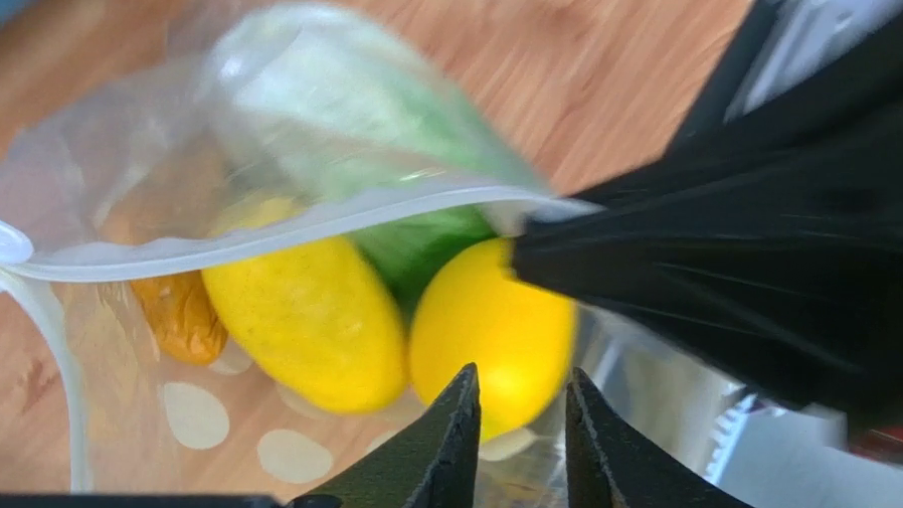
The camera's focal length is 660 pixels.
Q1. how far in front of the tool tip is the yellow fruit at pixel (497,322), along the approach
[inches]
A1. 2.8

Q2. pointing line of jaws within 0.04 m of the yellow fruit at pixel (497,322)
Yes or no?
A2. No

